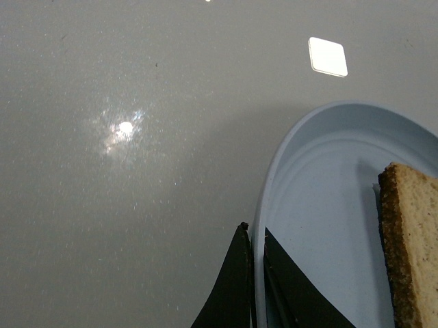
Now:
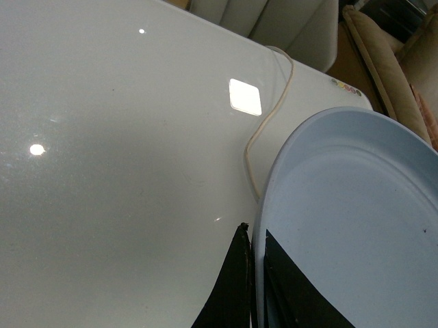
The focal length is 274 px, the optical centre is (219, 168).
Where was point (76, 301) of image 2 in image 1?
out of view
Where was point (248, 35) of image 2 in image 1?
out of view
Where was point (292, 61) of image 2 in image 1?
out of view
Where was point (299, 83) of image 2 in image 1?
out of view
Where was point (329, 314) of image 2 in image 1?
on the gripper
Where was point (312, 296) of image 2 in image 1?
on the gripper
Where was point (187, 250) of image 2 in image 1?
out of view
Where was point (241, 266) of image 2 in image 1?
on the gripper
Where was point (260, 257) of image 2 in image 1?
on the gripper
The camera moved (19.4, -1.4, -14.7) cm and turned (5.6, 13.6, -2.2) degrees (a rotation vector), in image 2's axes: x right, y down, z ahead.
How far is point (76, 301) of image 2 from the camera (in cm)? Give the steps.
In image 1: out of view, so can't triangulate
Depth by eye ≈ 27.6 cm
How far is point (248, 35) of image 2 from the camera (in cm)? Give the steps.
In image 1: out of view, so can't triangulate
Depth by eye ≈ 79.5 cm
